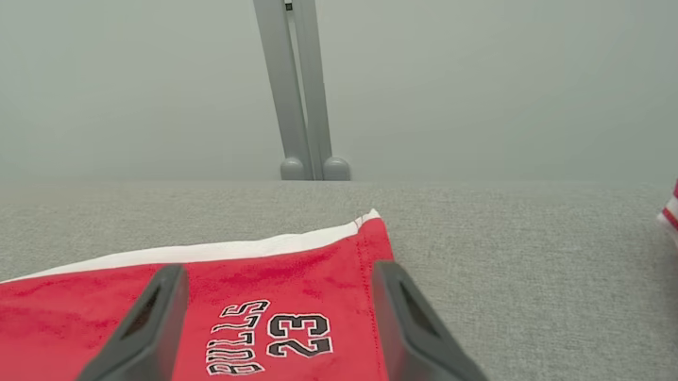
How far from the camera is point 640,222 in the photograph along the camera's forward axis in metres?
0.319

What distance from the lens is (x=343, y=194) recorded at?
395mm

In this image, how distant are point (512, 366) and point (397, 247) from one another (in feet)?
0.349

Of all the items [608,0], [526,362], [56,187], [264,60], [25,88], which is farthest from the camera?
[25,88]

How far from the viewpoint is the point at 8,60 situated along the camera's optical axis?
0.745m

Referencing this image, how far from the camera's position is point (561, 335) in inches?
9.55

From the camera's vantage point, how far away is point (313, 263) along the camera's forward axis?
0.271m

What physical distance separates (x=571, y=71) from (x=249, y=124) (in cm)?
42.1

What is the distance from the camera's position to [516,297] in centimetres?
26.7

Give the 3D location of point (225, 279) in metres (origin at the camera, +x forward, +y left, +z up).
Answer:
(0.262, 0.066, -0.052)

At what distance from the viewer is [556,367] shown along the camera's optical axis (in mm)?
227

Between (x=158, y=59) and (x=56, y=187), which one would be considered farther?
(x=158, y=59)

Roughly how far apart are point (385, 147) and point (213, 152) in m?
0.280

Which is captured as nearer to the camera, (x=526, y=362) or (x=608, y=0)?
(x=526, y=362)

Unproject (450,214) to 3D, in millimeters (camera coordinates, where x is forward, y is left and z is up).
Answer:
(347, -78, -18)

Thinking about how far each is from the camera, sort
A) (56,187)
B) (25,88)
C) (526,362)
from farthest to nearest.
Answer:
(25,88)
(56,187)
(526,362)

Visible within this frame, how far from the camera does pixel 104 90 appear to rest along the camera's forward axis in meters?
0.739

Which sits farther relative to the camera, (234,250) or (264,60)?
(264,60)

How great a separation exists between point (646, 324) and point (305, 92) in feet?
1.685

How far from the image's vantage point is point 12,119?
2.689ft

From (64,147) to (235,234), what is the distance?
2.191ft

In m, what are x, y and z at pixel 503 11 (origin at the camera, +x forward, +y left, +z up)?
(0.573, -0.181, 0.198)

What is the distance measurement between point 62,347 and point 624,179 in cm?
67.2
